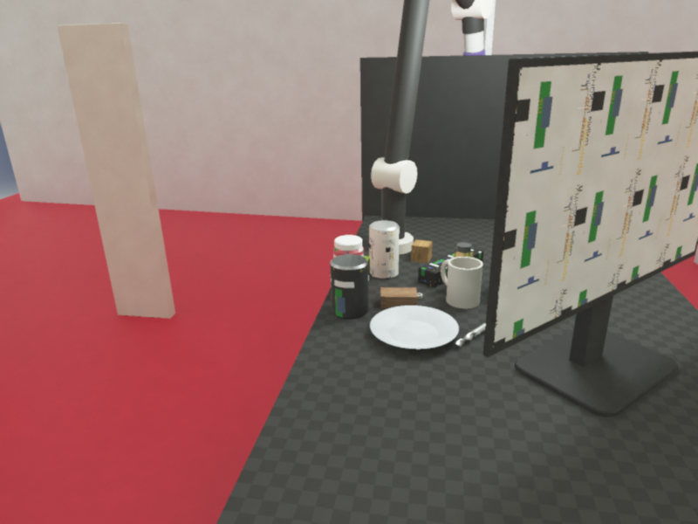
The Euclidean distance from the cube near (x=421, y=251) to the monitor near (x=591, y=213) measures 60 centimetres.
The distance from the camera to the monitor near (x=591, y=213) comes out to 68 centimetres.
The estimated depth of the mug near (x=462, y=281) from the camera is 102 centimetres.
